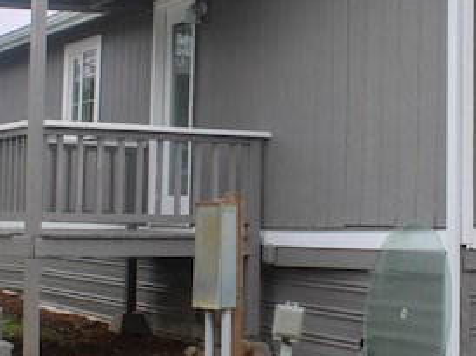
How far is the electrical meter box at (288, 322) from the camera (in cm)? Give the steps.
Endpoints: (288, 301), (288, 342)
Physical size ≈ 24.6 cm
Apparent size = 342 - 301 = 41 px
Focal length ≈ 1040 px
Depth = focal length · physical size / apparent size = 1040 · 24.6 / 41 = 624.0 cm
